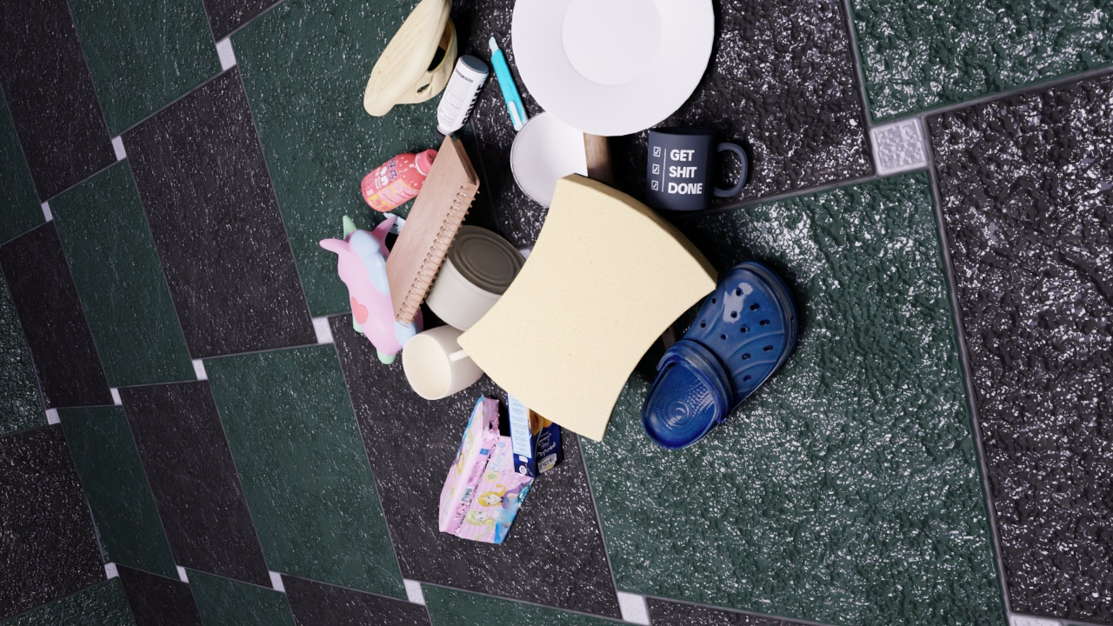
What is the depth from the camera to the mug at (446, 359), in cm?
112.6
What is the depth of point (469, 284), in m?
1.006
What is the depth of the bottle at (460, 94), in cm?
103.8
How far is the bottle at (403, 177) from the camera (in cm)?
112.4
